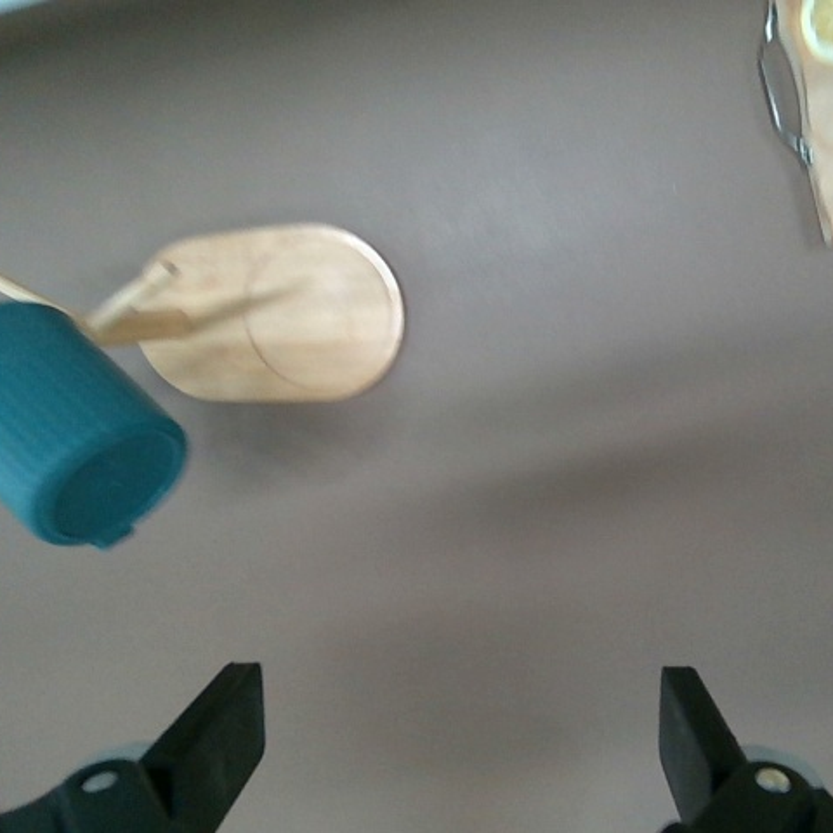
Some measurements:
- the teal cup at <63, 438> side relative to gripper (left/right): left
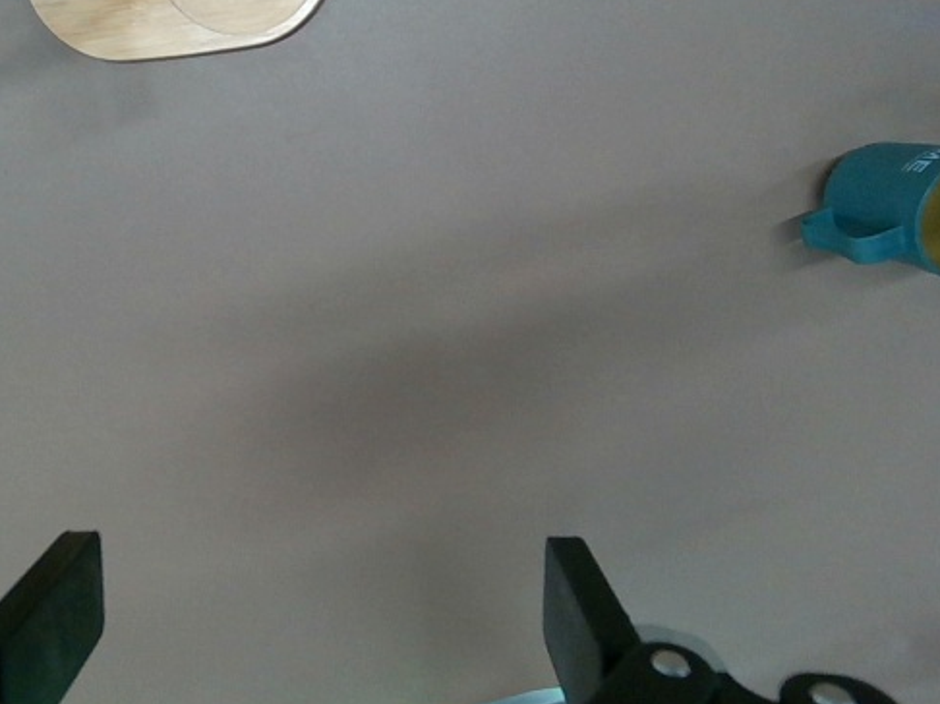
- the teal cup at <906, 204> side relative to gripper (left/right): right
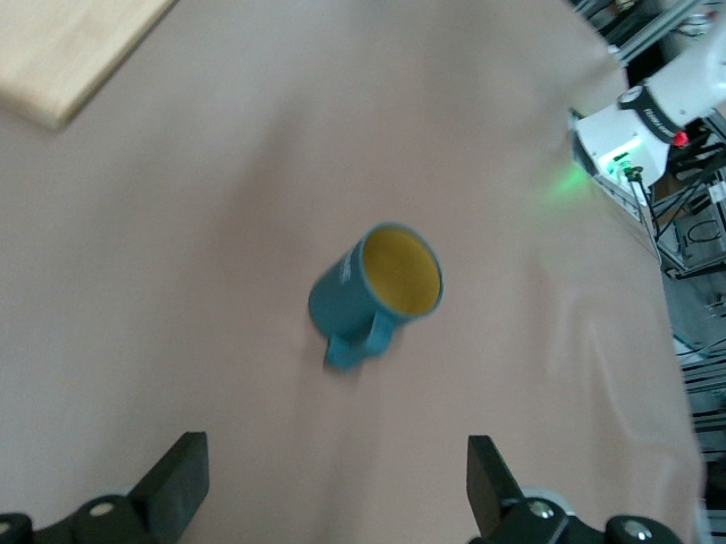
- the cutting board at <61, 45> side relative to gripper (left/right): left
